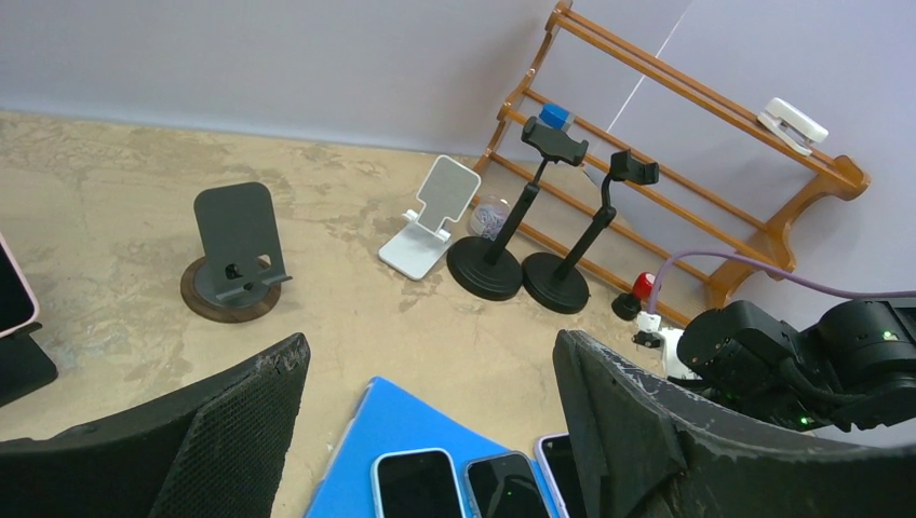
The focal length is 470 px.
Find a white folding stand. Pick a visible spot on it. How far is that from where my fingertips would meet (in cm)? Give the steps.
Where the fingertips would meet: pixel (440, 342), depth ≈ 14.8 cm
White folding stand: pixel (415, 248), depth ≈ 62.2 cm
Ahead = object depth − fingertip depth = 62.2 − 14.8 = 47.4 cm
Right of the fingertips ≈ -5.8 cm
Down from the fingertips ≈ -4.5 cm
Distance = √(ahead² + right² + down²) = √(47.4² + (-5.8)² + (-4.5)²) = 48.0 cm
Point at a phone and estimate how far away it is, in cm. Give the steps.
Pixel: (415, 480)
Edge pixels: (372, 482), (457, 482)
Size in the image = 457 − 372 = 85 px
Physical size ≈ 7.5 cm
Distance = focal length × physical size ÷ size in the image = 470 × 7.5 ÷ 85 = 41.5 cm
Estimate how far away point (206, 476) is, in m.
0.088
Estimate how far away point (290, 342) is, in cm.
13.3
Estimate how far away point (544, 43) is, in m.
0.696
